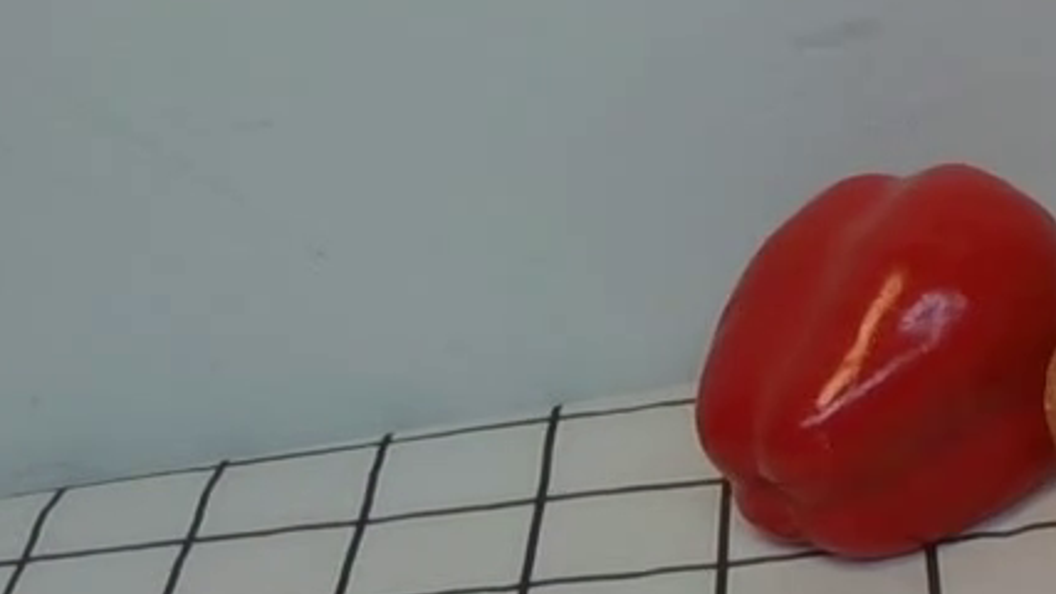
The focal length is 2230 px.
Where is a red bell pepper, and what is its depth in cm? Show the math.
Pixel: (896, 313)
Edge pixels: (856, 558), (918, 175)
Apparent span = √((918 − 856)² + (558 − 175)²) = 388 px
Physical span ≈ 8.6 cm
Distance = focal length × physical span ÷ apparent span = 2230 × 8.6 ÷ 388 = 49.4 cm
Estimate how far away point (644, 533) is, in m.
0.533
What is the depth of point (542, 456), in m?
0.576
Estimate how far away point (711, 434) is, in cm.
50.2
